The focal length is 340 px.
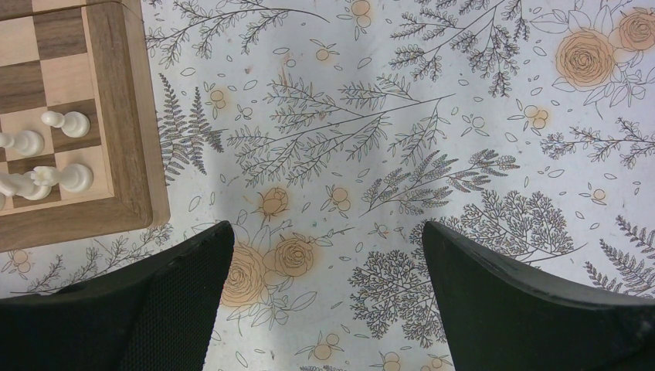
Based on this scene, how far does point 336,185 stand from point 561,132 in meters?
0.157

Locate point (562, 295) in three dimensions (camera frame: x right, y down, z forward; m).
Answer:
(0.048, 0.022, 0.068)

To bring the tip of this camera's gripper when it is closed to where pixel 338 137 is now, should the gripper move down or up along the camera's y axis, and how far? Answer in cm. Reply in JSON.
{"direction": "up", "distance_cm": 5.4}

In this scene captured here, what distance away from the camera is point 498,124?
0.227m

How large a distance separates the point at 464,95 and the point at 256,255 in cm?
17.9

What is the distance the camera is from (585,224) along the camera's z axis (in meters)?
0.223

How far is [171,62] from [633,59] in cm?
31.8

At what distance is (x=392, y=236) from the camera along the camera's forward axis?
0.226 metres

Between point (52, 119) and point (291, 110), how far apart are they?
13.8 cm

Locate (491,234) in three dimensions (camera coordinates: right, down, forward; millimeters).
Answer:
(109, 30, 225)

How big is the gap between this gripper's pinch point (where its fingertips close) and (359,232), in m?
0.081

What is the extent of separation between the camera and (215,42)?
233mm

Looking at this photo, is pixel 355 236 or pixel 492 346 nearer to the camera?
pixel 492 346

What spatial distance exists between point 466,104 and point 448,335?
0.532 feet

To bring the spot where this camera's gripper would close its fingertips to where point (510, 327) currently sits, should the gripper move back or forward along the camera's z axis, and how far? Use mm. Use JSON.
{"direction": "back", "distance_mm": 71}

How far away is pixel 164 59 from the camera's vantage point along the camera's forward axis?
234 millimetres

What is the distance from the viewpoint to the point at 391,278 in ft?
0.740

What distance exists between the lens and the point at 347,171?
0.749 feet

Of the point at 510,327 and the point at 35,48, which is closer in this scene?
the point at 510,327

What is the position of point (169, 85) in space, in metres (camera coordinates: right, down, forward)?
(-0.113, -0.073, 0.233)

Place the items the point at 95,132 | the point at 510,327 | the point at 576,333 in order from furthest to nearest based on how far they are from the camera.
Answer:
the point at 95,132 > the point at 510,327 > the point at 576,333

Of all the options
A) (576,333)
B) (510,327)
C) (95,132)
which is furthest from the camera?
(95,132)

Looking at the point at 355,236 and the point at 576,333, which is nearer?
the point at 576,333

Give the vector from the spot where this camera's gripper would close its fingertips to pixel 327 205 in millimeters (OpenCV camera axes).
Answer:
(-1, -7, 79)

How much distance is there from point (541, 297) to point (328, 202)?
0.548ft

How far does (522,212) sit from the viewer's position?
22.5 centimetres

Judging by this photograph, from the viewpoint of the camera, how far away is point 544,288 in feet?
0.245
